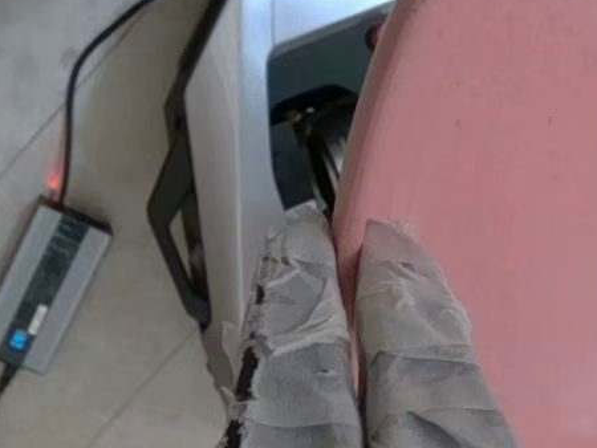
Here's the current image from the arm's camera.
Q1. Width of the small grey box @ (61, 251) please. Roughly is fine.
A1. 0.10m

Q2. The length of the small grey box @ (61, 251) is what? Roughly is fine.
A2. 0.21m

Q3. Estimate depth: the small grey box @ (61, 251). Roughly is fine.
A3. 1.07m

